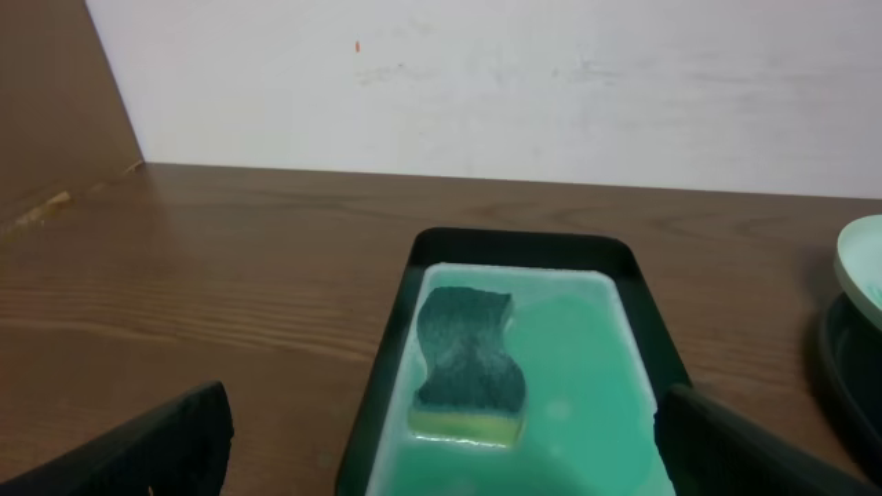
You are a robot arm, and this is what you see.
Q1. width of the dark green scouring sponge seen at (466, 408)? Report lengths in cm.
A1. 6.6 cm

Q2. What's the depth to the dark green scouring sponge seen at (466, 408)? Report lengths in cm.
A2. Close to 28.5 cm.

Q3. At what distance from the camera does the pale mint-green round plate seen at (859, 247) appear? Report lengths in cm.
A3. Maybe 38.2 cm.

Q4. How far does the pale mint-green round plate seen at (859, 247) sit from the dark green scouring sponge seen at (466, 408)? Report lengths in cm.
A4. Estimated: 37.1 cm.

